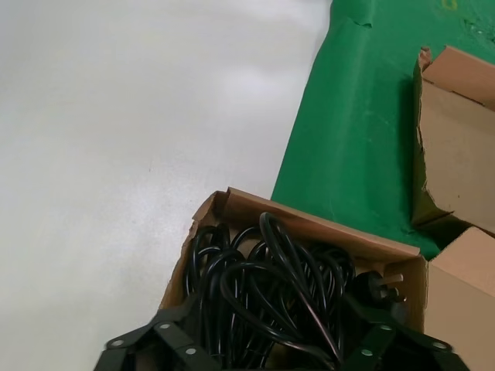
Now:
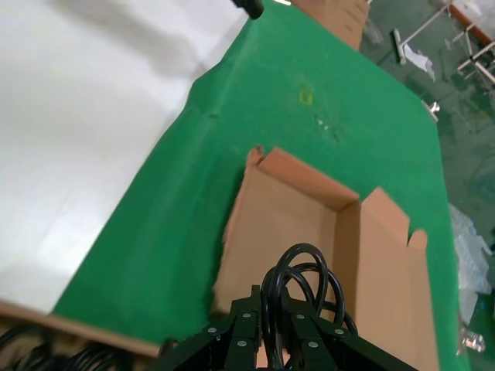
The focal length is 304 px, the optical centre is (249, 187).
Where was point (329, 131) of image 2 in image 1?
[485, 34]
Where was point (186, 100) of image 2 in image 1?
[329, 18]
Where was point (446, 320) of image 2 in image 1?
out of view
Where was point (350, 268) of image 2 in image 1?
out of view
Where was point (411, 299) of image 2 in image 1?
out of view
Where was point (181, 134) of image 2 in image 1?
[340, 46]
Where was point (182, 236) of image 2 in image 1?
[364, 147]
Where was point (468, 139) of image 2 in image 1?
out of view
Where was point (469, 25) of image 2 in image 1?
out of view
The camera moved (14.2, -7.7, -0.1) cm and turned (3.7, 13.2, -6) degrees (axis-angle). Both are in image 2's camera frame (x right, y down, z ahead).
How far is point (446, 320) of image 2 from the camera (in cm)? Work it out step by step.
Same point in image 1: out of view, so can't triangulate
Depth ≈ 55.4 cm
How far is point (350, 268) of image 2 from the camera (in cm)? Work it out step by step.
Same point in image 1: out of view, so can't triangulate
Depth ≈ 45.6 cm
